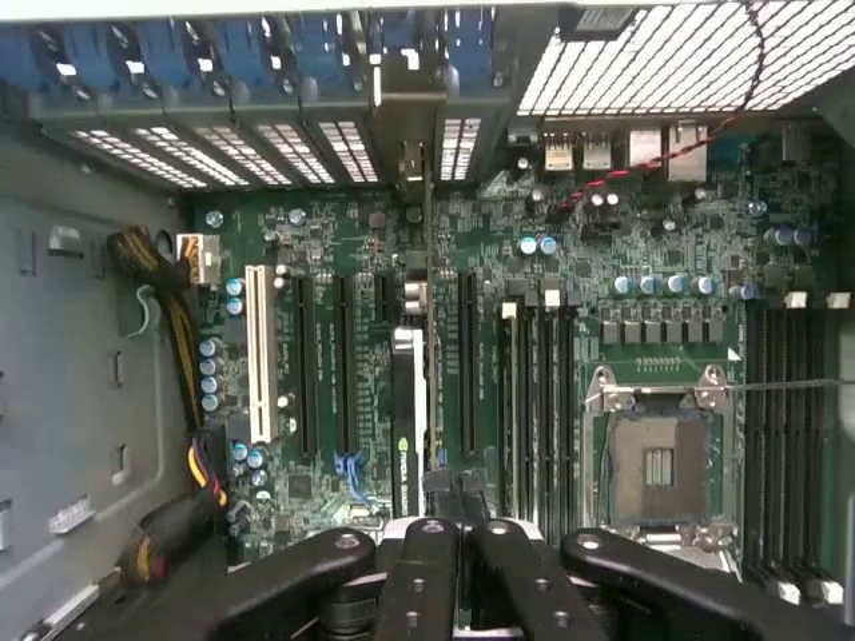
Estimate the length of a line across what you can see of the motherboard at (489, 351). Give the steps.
True size ≈ 31.3 cm
Edges: (201, 351), (828, 351)
Size in the image = 828 − 201 = 627 px
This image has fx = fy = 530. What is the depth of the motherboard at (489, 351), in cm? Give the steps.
Depth = focal length × true size ÷ size in the image = 530 × 31.3 ÷ 627 = 26.5 cm
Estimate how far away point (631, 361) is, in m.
0.263
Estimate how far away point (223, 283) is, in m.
0.263
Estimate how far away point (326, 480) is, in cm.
26.8
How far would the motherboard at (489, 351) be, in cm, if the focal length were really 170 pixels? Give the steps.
Depth = focal length × true size ÷ size in the image = 170 × 31.3 ÷ 627 = 8.5 cm
